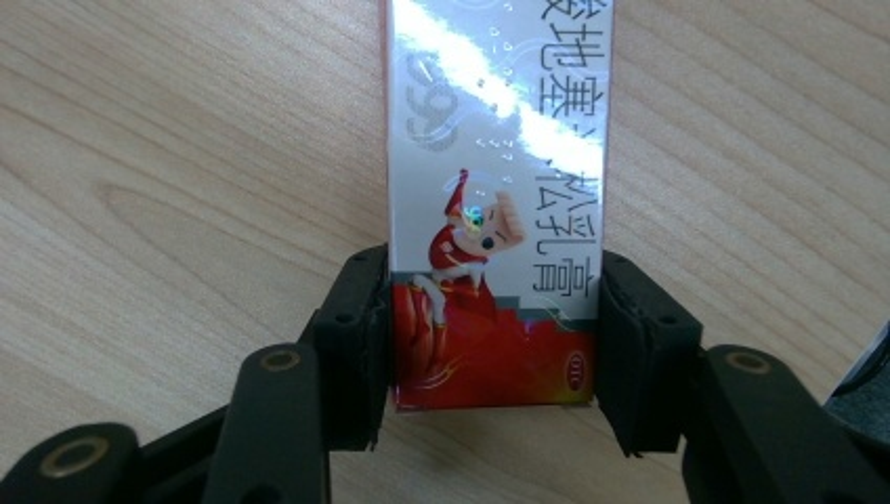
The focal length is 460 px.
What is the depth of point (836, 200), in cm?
10.9
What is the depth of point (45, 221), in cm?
10.6
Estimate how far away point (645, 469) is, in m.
0.119
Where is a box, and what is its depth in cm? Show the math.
Position in the image: (498, 64)
Edges: (391, 205), (601, 205)
Apparent span = 601 - 391 = 210 px
Physical span ≈ 3.8 cm
Depth = focal length · physical span / apparent span = 460 · 3.8 / 210 = 8.3 cm
